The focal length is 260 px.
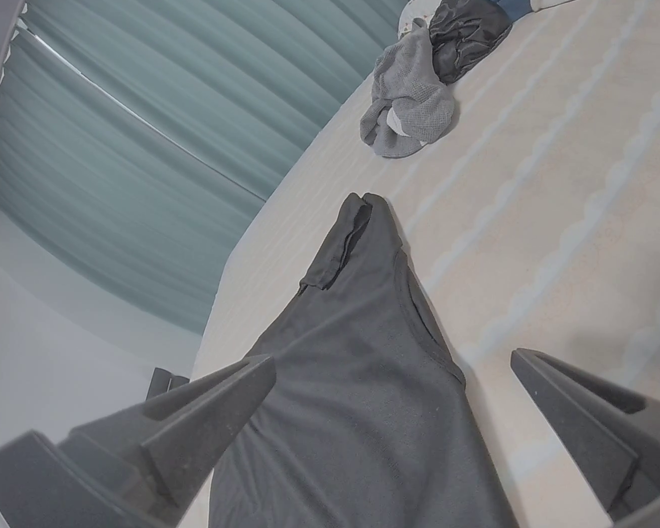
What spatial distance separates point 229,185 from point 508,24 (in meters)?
1.678

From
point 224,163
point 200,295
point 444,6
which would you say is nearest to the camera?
point 444,6

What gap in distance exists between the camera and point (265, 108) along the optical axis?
1351 millimetres

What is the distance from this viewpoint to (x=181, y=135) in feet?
4.601

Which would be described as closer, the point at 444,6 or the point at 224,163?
the point at 444,6

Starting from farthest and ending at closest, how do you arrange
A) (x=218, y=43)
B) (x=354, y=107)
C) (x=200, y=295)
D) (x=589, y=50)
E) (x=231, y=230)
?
(x=200, y=295)
(x=231, y=230)
(x=218, y=43)
(x=354, y=107)
(x=589, y=50)

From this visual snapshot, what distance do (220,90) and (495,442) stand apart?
5.697 feet

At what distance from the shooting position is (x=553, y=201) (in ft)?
0.459

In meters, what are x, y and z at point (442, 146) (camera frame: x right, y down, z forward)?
(0.139, -0.147, 0.284)

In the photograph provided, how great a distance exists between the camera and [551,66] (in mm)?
168

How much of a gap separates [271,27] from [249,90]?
0.371 m

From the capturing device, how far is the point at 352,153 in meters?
0.565

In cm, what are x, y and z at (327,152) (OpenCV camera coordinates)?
(-1.6, -34.6, 77.4)

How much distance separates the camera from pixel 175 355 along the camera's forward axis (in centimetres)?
228.9

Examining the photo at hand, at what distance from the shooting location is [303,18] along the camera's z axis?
3.413ft

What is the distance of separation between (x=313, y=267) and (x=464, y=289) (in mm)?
244

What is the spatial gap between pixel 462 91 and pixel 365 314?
13.75 inches

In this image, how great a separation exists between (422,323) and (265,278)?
51.3 cm

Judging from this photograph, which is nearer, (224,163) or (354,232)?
(354,232)

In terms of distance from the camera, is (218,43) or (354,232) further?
(218,43)

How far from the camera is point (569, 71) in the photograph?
146 mm

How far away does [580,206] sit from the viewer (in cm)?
12.0

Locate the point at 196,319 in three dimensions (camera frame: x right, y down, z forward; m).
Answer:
(-1.276, 0.544, 2.415)
